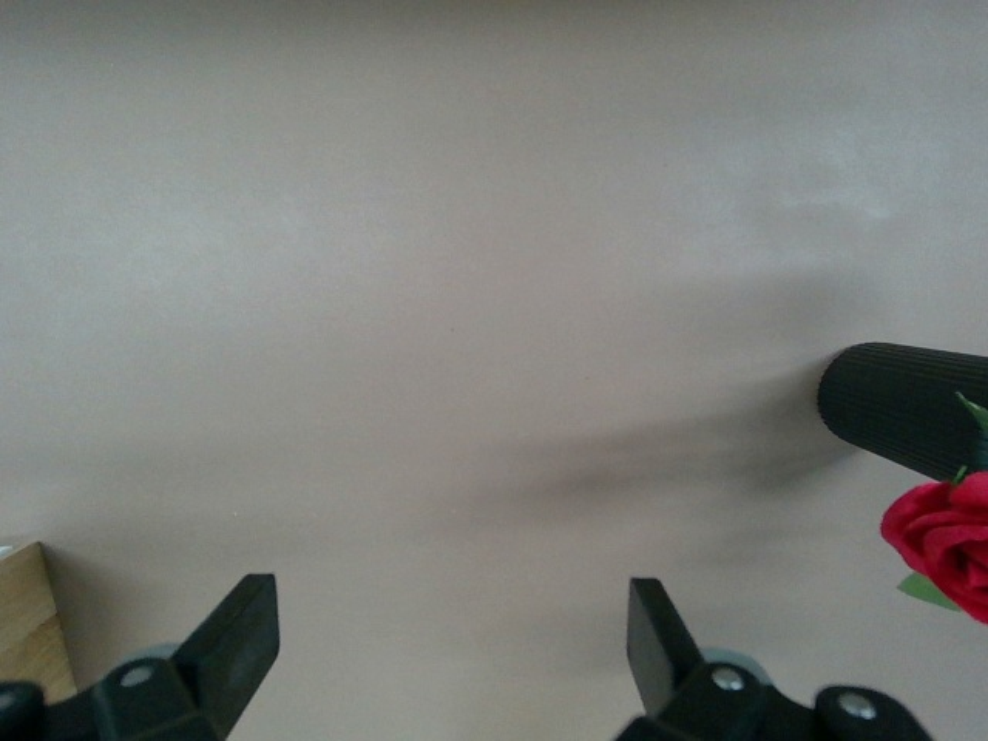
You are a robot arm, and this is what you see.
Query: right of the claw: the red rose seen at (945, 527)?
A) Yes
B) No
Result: A) Yes
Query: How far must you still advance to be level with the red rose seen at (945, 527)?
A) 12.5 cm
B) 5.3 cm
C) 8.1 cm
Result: B) 5.3 cm
